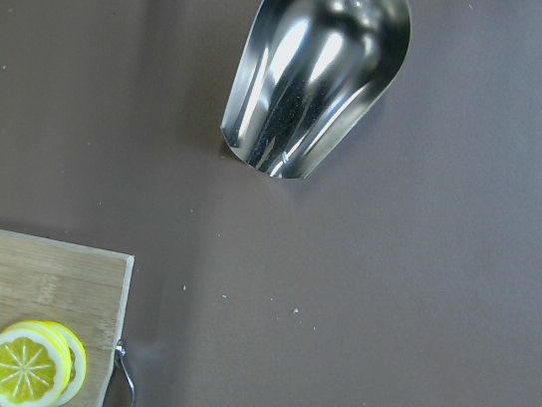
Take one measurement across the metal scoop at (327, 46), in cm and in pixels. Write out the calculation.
Real size ~ 9.5 cm
Edge pixels: (256, 16), (394, 75)
Size in the image = sqrt((394 - 256)**2 + (75 - 16)**2) = 150 px
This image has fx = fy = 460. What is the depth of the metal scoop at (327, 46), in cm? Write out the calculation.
Depth = focal length * real size / size in the image = 460 * 9.5 / 150 = 29.1 cm
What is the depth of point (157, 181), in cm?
33.3
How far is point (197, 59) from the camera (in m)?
0.332
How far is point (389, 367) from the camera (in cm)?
32.2
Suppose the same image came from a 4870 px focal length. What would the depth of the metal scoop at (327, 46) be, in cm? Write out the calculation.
Depth = focal length * real size / size in the image = 4870 * 9.5 / 150 = 308.4 cm
